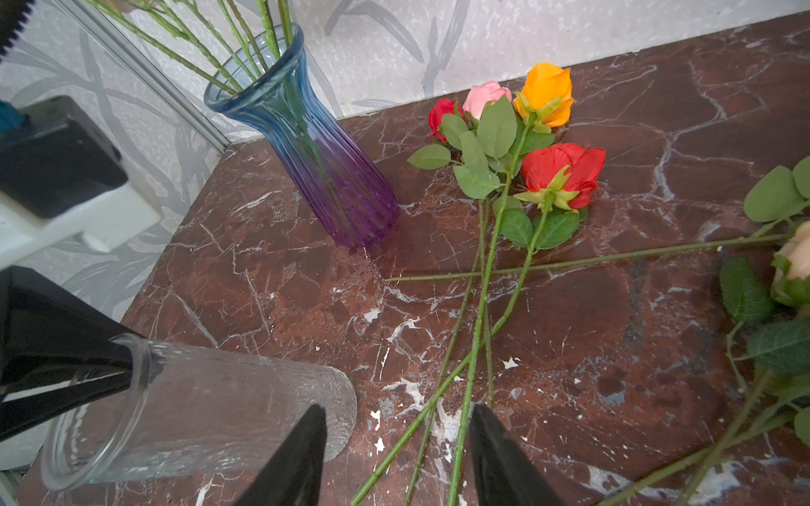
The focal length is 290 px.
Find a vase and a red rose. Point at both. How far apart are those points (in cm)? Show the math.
Vase: at (344, 188), depth: about 31.4 cm
Red rose: at (445, 104), depth: about 40.0 cm
Offset in the image plane: about 18.2 cm
Depth offset = 40.0 - 31.4 = 8.6 cm
Distance = sqrt(offset in the image plane^2 + depth offset^2) = sqrt(18.2^2 + 8.6^2) = 20.1 cm
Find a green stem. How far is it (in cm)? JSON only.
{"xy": [668, 471], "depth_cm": 19.2}
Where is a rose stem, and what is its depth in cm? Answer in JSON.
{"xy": [603, 259], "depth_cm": 27.0}
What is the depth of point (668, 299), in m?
0.238
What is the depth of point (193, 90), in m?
0.666
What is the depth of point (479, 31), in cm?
42.7
